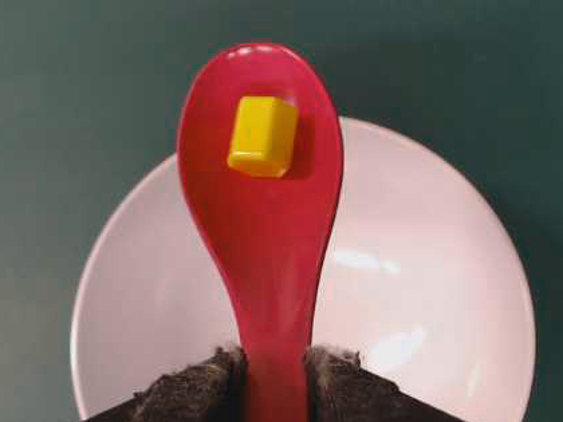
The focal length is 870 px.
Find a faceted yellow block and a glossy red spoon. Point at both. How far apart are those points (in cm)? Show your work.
Faceted yellow block: pixel (262, 135), depth ≈ 16.7 cm
Glossy red spoon: pixel (266, 228), depth ≈ 17.1 cm
Difference in the image plane ≈ 1.7 cm
Depth difference = 17.1 − 16.7 = 0.4 cm
Distance = √(difference in the image plane² + depth difference²) = √(1.7² + 0.4²) = 1.7 cm
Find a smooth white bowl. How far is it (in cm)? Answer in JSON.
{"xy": [428, 296], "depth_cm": 32.1}
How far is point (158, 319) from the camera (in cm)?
32.2
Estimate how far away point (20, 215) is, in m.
0.37
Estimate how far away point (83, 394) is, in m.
0.29
